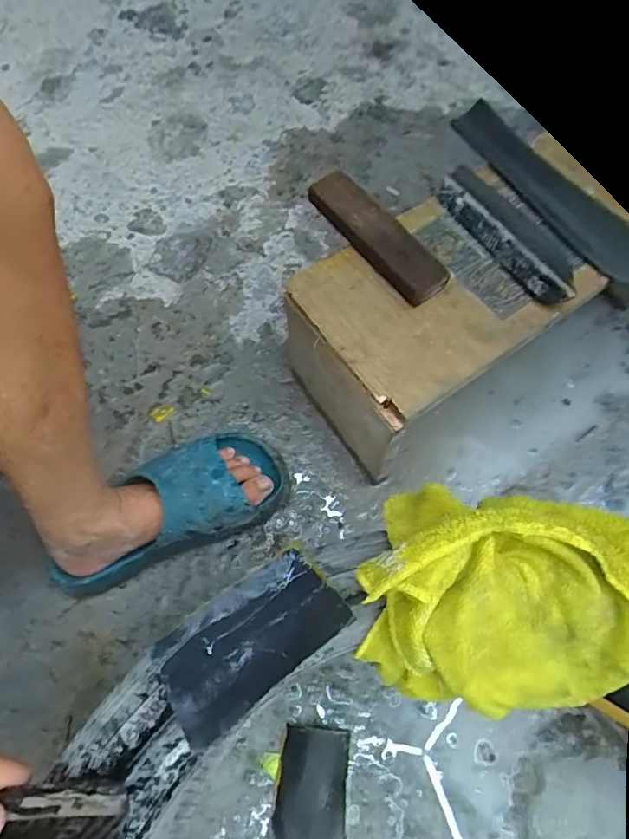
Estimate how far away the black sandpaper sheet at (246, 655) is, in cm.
31.3
